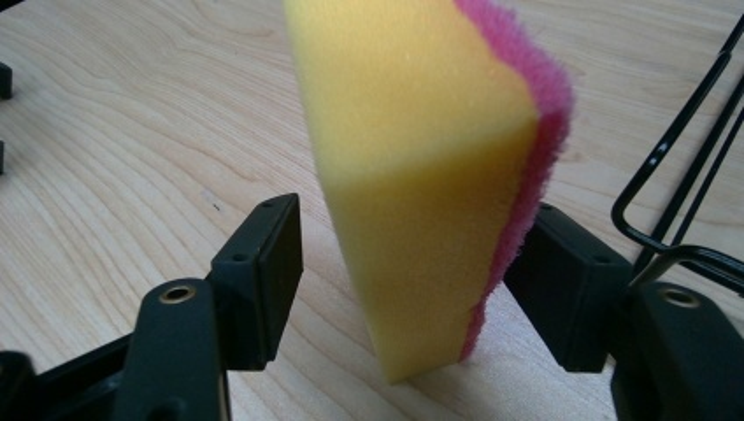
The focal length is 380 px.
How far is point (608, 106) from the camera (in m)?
0.187
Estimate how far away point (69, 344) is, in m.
0.148
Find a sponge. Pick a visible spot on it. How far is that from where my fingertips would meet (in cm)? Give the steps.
Where the fingertips would meet: at (401, 232), depth ≈ 11.2 cm
Sponge: at (437, 100), depth ≈ 4.4 cm
Forward = object depth - fingertip depth = 4.4 - 11.2 = -6.8 cm
Right of the fingertips ≈ -0.1 cm
Down from the fingertips ≈ -1.9 cm
Distance = sqrt(forward^2 + right^2 + down^2) = sqrt((-6.8)^2 + (-0.1)^2 + (-1.9)^2) = 7.1 cm
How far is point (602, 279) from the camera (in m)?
0.070
